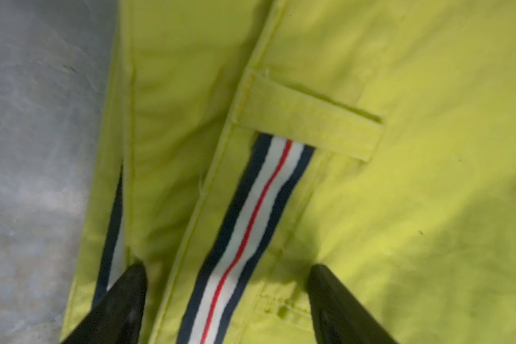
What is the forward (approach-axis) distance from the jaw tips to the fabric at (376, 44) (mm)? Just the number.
18
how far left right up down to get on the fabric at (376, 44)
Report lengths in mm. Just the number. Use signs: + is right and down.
48, -79
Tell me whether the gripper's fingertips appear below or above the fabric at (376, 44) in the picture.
below
